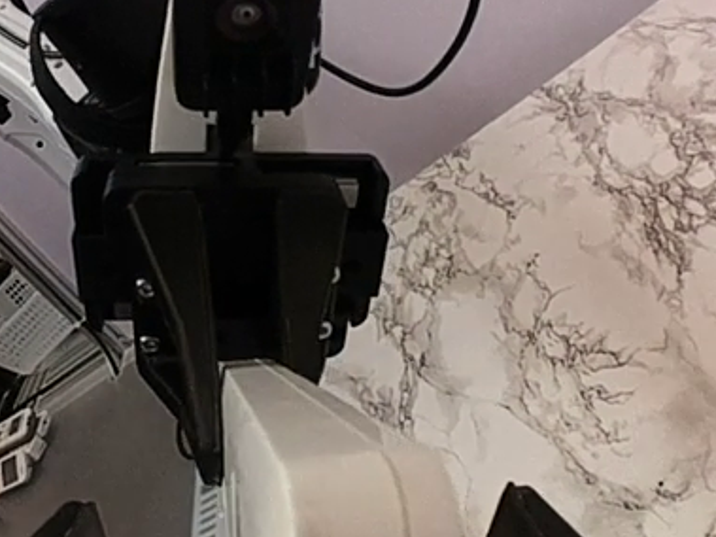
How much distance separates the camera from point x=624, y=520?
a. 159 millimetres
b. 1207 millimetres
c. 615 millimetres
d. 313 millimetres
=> d.
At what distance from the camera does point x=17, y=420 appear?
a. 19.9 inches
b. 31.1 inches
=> b.
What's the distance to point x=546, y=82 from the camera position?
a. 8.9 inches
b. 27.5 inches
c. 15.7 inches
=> b.
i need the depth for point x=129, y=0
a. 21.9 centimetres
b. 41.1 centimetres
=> a.
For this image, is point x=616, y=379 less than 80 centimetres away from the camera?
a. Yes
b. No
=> a.
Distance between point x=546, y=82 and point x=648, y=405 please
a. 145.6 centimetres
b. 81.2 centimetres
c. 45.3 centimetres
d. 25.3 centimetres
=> c.
